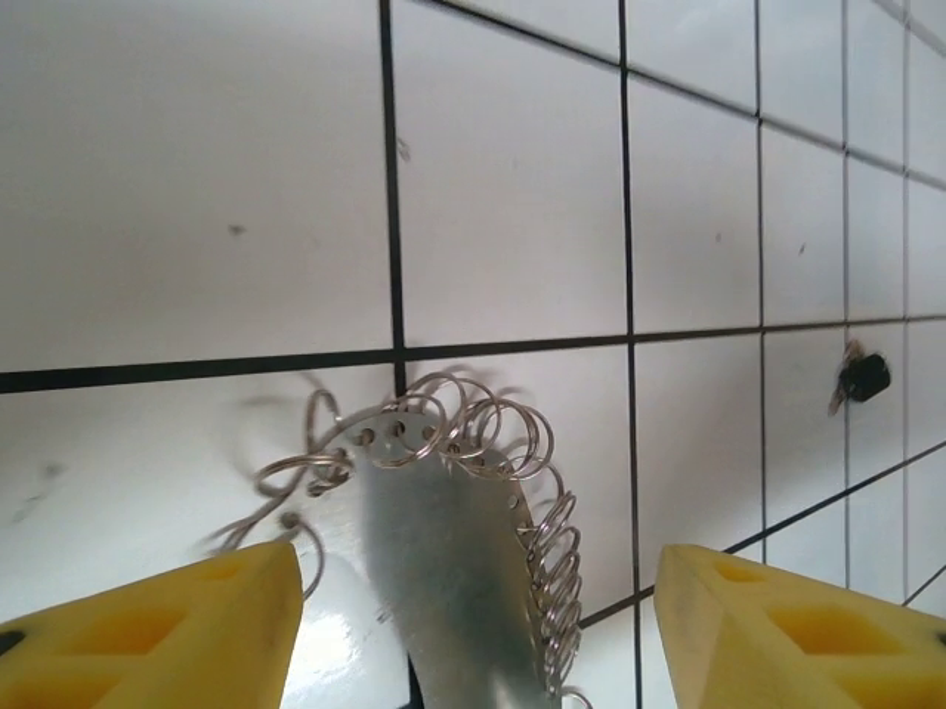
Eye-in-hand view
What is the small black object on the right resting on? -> It is resting on the white tiled surface with dark grid lines.
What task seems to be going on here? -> A yellow-fingered gripper seems to be approaching a metal piece edged with coiled wire, perhaps to pick it up, though the exact task isn't certain.
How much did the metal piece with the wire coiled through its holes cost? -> The photo doesn't show its price, so I can't tell.
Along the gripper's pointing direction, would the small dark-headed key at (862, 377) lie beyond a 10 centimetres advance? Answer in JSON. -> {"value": true}
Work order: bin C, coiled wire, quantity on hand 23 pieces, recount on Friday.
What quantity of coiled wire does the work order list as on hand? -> 23 pieces
